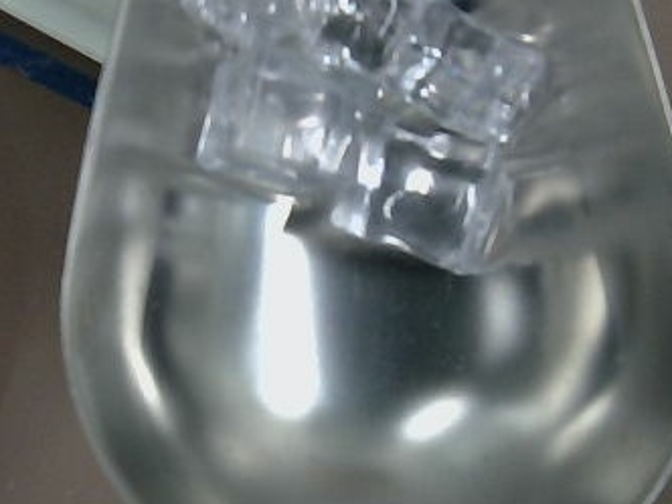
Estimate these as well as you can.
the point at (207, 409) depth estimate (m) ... 0.151
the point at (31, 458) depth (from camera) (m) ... 0.360
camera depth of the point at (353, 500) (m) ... 0.142
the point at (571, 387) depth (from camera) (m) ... 0.158
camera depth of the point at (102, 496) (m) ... 0.370
